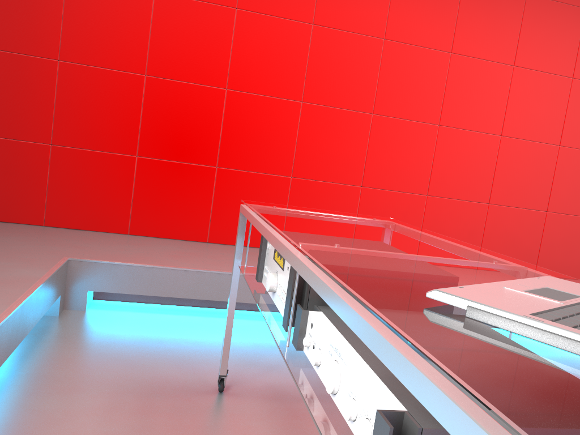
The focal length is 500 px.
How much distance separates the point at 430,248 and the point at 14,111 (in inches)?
109

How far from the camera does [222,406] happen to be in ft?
5.53

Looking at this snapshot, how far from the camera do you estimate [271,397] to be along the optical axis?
5.89 ft

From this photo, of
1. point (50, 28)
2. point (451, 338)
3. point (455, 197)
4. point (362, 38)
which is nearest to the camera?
point (451, 338)

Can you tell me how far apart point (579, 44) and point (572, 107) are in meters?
0.45

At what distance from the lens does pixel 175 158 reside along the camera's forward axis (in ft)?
10.5

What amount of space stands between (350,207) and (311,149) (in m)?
0.48

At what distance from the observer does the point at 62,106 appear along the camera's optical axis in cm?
301

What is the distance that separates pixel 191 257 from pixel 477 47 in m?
2.45

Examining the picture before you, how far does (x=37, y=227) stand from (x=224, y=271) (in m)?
1.29

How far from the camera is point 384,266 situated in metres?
0.80

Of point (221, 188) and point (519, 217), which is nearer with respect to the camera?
point (221, 188)

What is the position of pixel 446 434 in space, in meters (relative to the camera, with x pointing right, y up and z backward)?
(0.17, -0.23, -0.54)

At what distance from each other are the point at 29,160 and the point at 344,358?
2874 mm

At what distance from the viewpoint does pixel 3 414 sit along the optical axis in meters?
1.46

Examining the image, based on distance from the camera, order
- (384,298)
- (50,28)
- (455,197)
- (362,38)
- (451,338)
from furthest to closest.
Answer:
1. (455,197)
2. (362,38)
3. (50,28)
4. (384,298)
5. (451,338)

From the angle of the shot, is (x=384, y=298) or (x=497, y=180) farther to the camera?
(x=497, y=180)

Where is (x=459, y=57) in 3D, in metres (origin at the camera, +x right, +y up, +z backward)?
(1.18, 1.11, -3.50)

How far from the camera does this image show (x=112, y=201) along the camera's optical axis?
124 inches

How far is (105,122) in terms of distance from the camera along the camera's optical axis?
3.08 m

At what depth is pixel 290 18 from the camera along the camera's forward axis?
127 inches

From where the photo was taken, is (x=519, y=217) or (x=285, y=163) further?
(x=519, y=217)

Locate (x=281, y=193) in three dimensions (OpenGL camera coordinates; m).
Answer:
(-0.06, 0.16, -3.36)
